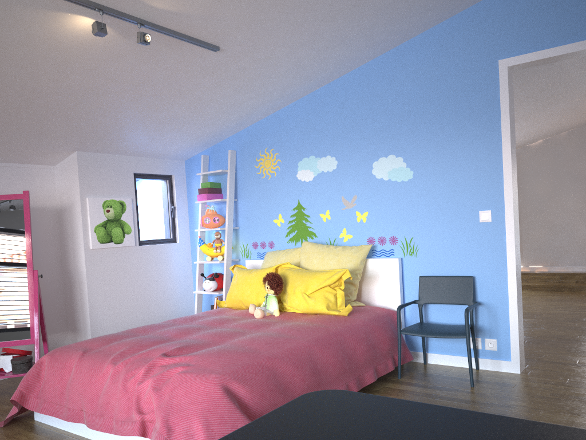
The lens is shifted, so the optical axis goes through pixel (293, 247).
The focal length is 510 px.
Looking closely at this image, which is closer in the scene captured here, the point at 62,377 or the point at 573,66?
the point at 62,377

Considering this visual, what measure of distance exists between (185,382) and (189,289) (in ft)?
9.81

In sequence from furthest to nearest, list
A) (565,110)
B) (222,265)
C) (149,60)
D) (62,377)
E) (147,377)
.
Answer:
(565,110), (222,265), (149,60), (62,377), (147,377)

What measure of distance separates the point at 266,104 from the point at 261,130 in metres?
0.36

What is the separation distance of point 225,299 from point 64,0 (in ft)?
9.30

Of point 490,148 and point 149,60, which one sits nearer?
point 149,60

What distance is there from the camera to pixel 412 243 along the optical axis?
386cm

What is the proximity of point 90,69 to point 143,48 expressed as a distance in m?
0.37

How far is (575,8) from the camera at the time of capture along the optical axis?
10.3 feet

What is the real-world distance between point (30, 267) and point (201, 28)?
2155mm

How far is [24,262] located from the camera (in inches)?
148

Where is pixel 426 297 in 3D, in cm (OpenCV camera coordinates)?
(98, 37, 373)

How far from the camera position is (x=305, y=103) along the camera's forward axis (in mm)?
4343

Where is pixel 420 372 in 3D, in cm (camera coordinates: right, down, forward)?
(92, 89, 363)

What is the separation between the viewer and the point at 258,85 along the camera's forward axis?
12.8 ft

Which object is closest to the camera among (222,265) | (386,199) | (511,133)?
(511,133)

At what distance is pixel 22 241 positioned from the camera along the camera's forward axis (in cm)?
376

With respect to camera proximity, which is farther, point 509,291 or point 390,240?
point 390,240

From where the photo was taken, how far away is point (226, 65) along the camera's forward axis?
11.3 feet

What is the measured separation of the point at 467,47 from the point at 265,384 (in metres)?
2.67

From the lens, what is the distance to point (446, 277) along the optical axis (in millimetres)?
3679

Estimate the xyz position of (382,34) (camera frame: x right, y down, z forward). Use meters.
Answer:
(0.63, -1.51, 3.58)

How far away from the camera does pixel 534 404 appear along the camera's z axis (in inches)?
114
